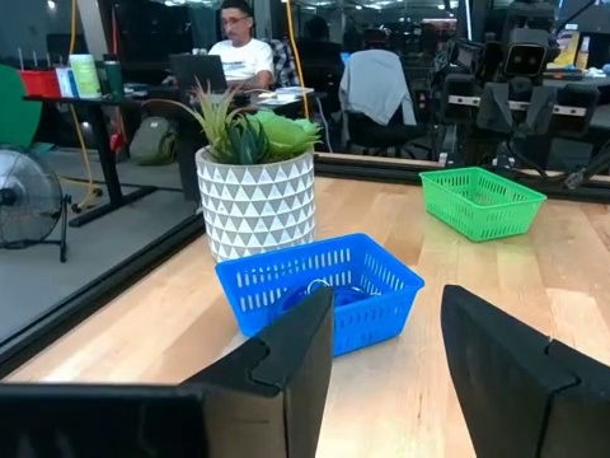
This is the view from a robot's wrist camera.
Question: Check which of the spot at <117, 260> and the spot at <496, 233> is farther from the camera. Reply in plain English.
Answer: the spot at <117, 260>

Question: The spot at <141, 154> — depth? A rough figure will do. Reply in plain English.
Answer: 408cm.

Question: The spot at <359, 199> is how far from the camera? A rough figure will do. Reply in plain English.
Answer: Estimated at 68cm.

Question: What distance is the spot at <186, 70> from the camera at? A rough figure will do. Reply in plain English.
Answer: 230cm, roughly.

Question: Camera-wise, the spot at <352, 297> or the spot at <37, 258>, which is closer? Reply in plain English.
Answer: The spot at <352, 297>, it seems.

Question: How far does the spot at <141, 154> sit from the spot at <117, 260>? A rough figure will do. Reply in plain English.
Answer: It comes to 201cm.

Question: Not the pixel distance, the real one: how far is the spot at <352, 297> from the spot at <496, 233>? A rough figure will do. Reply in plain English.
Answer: approx 25cm

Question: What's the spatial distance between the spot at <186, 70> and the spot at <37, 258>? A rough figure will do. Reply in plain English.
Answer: roughly 131cm

